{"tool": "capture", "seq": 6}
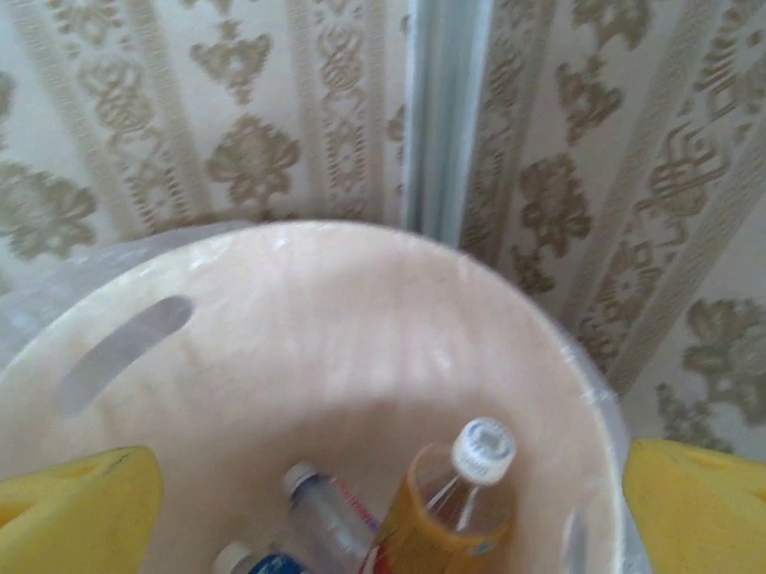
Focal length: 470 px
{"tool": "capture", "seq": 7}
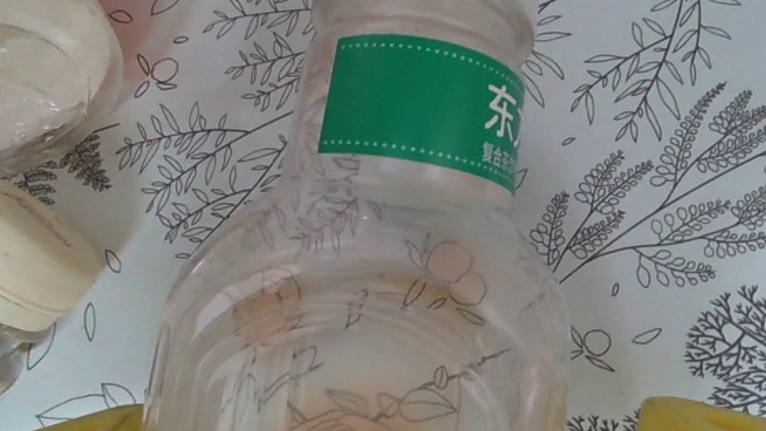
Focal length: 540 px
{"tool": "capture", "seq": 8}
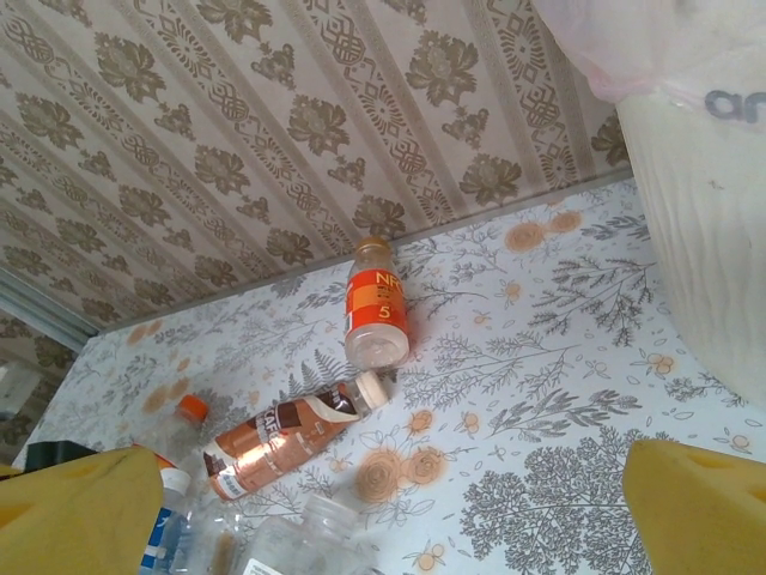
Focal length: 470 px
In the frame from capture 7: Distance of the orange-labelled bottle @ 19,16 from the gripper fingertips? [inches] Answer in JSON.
{"estimate_in": 3.9}
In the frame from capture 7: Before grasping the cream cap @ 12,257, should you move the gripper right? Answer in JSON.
{"estimate": false}
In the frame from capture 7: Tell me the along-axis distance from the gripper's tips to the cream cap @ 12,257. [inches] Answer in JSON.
{"estimate_in": 0.8}
